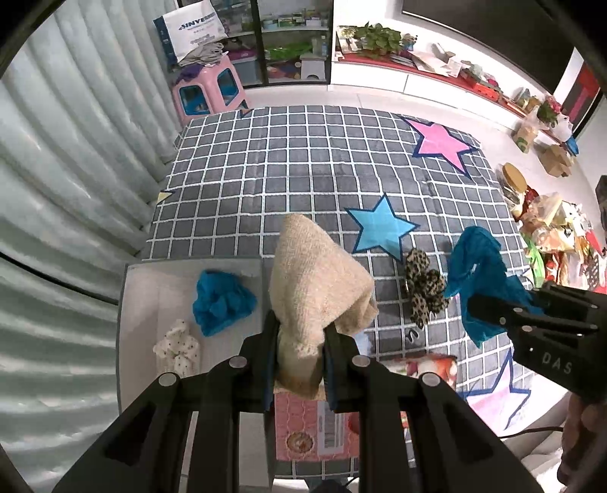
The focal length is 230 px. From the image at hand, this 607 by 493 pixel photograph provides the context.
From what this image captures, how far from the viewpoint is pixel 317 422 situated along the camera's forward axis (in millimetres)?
153

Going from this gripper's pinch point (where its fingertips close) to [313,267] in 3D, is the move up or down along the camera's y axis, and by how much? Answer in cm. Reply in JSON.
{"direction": "up", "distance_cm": 3.1}

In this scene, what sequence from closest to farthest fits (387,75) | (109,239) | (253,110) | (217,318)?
1. (217,318)
2. (253,110)
3. (109,239)
4. (387,75)

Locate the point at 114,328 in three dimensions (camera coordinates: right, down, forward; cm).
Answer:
(-78.0, 29.6, 73.2)

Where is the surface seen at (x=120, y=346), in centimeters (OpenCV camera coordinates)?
(-23.2, 11.4, 22.4)

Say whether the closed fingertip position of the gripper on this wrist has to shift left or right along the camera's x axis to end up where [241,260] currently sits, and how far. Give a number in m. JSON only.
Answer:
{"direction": "left", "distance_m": 0.064}

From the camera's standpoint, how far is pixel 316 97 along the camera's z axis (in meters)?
1.319

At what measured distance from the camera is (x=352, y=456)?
0.140 metres

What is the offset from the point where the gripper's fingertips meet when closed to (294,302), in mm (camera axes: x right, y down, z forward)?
(-1, -18, -43)

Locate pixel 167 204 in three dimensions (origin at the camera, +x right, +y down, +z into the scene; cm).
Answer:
(-25.8, -10.8, 40.2)

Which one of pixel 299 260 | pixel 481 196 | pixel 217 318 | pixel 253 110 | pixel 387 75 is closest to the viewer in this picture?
pixel 299 260

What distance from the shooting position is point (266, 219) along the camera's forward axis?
384mm

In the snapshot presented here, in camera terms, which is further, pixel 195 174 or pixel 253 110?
pixel 253 110

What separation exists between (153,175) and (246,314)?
3.648ft

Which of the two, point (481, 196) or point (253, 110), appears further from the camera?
point (253, 110)

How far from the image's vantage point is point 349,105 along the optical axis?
1299mm

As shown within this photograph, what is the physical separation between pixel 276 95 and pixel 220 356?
163.9cm

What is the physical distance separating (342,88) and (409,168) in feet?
4.558

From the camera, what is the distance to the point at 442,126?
46.3 centimetres

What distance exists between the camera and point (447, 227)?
0.368m

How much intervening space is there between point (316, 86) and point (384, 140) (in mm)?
1321

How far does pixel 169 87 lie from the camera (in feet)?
3.083

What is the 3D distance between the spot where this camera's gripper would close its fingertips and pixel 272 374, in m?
0.054

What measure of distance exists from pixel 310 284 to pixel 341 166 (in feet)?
1.268

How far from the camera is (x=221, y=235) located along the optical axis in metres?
0.375

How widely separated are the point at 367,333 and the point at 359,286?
23.8cm
